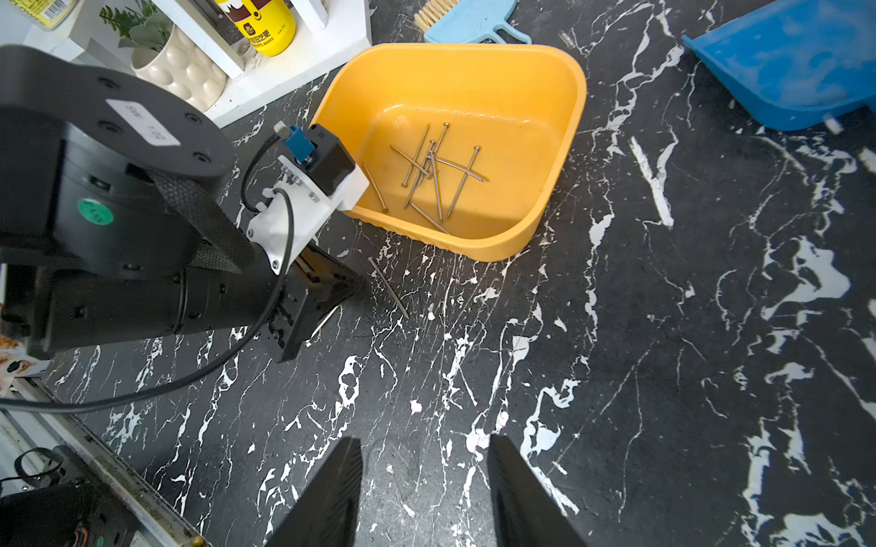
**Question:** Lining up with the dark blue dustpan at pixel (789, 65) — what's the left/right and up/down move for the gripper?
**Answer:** right 27.3 cm; up 11.7 cm

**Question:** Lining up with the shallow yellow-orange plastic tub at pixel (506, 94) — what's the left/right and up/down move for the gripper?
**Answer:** right 7.4 cm; up 10.2 cm

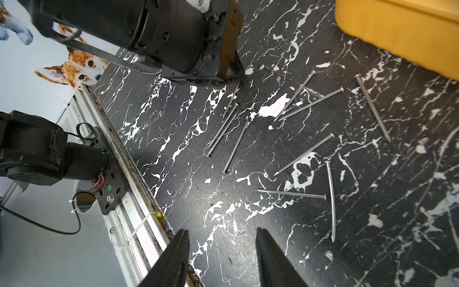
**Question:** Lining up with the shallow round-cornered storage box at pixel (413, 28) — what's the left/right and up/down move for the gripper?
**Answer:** right 16.0 cm; up 10.9 cm

